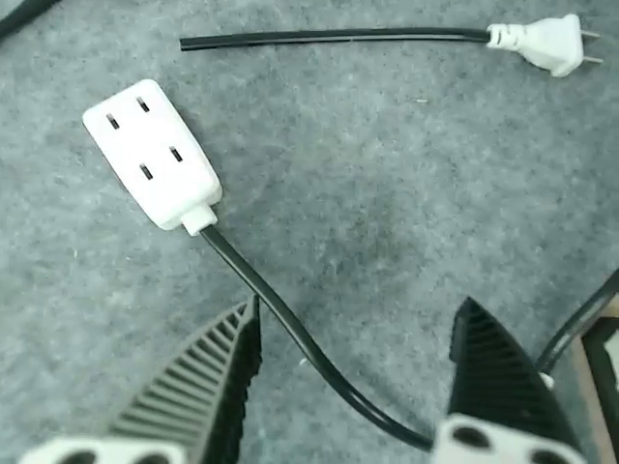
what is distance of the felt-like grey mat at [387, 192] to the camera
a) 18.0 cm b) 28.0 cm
a) 18.0 cm
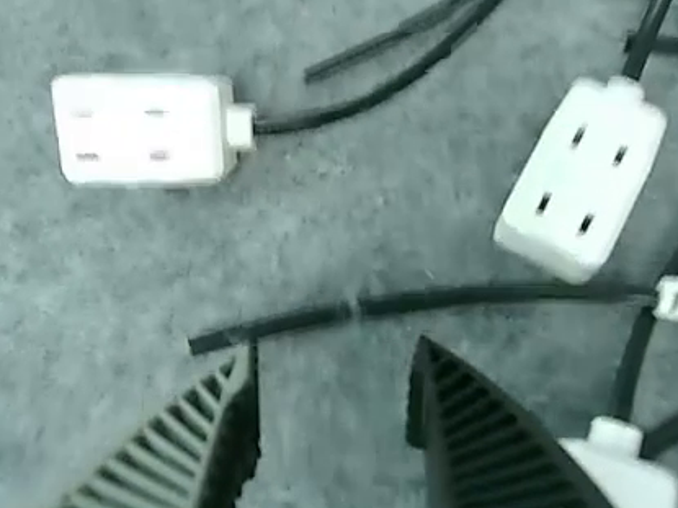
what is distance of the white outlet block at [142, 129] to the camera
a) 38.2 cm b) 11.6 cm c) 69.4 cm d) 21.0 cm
d) 21.0 cm
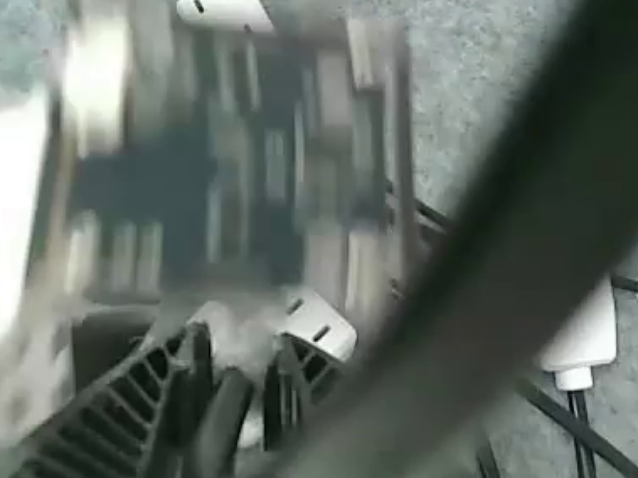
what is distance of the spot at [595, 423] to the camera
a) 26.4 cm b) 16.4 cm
a) 26.4 cm
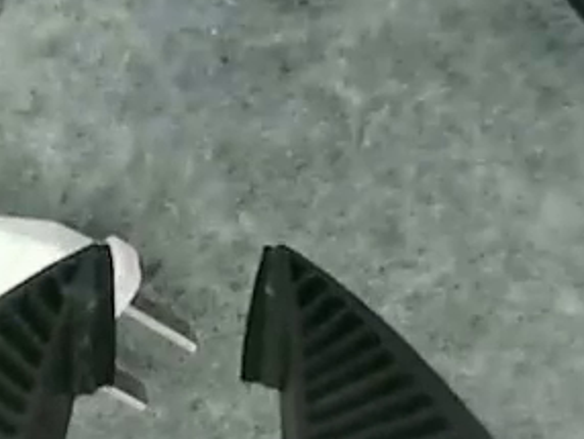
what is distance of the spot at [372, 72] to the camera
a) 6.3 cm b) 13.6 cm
b) 13.6 cm
